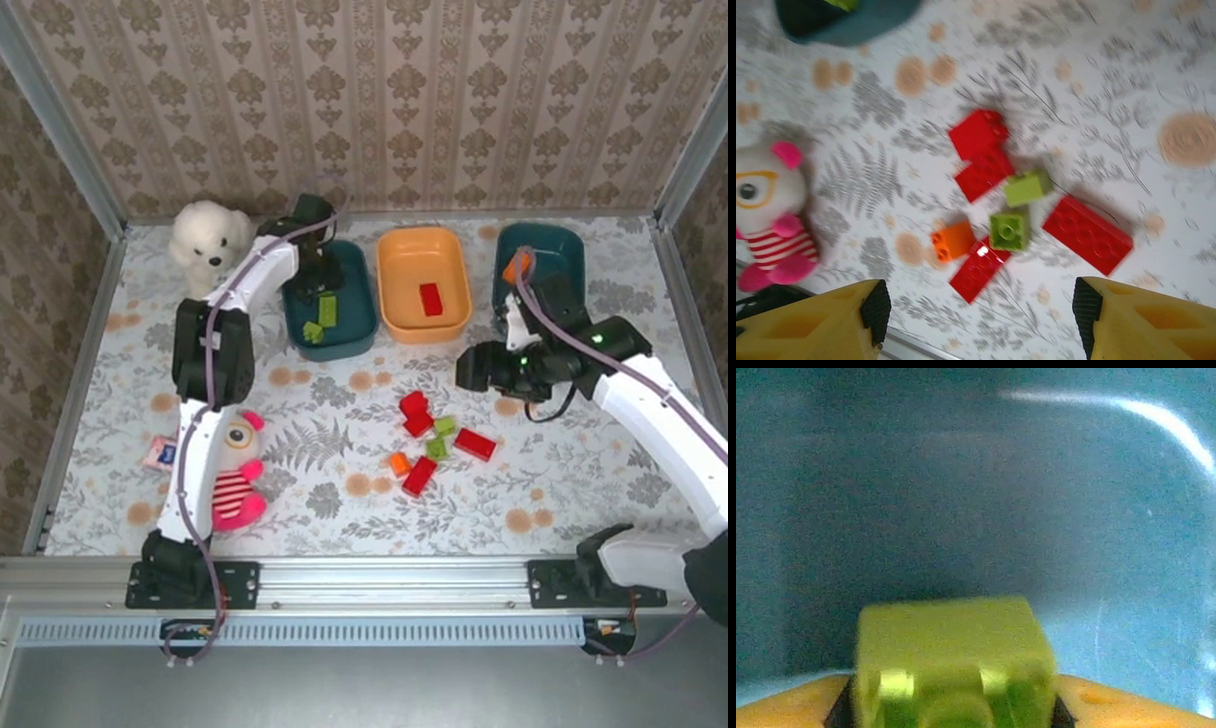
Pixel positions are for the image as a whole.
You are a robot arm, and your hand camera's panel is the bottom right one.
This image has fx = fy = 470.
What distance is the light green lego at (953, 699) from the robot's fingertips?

1.6 centimeters

